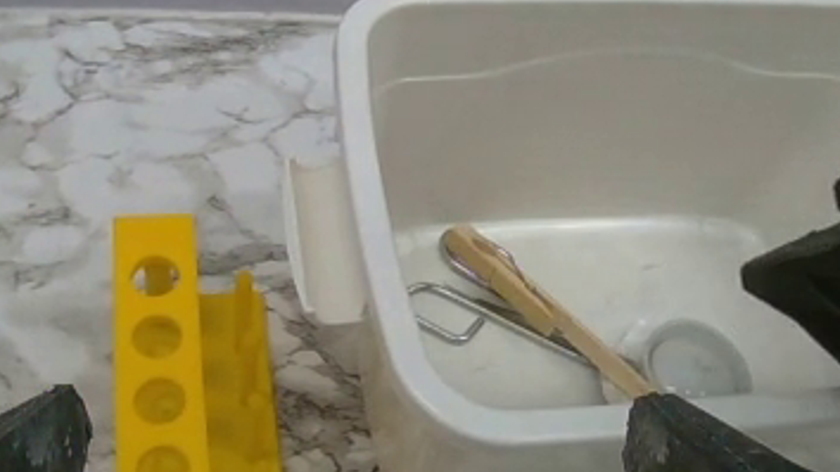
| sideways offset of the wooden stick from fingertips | 0.05 m to the right. |
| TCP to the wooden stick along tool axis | 0.30 m. |
